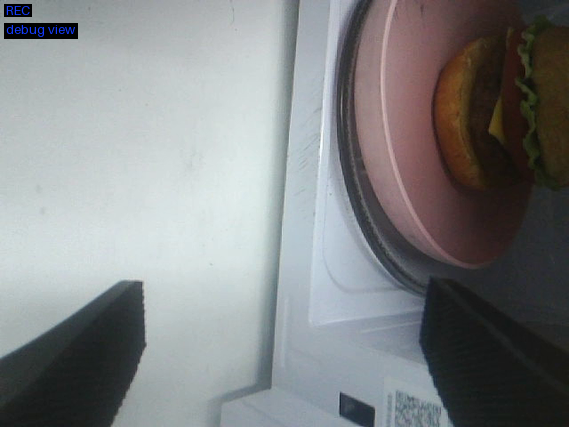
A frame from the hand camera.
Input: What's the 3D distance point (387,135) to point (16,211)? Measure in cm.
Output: 17.5 cm
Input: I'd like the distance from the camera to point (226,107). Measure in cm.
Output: 26.5 cm
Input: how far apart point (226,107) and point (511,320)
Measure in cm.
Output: 20.5 cm
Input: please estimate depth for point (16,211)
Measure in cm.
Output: 19.8 cm
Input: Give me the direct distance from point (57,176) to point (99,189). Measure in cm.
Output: 2.0 cm
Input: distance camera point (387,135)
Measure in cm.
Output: 22.0 cm
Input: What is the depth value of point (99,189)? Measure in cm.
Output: 22.0 cm
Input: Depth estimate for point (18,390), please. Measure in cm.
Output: 6.8 cm
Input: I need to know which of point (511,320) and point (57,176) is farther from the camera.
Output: point (57,176)
